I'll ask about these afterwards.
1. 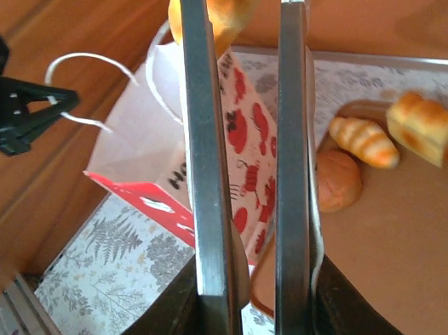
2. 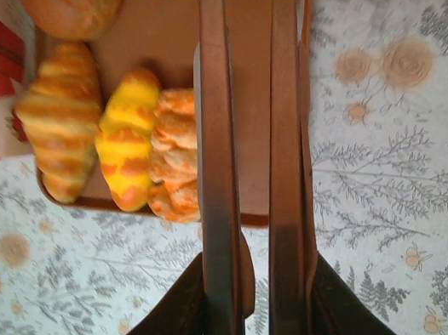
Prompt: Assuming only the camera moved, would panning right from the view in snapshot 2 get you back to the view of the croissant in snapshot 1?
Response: no

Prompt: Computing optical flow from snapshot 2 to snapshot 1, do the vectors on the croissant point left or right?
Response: right

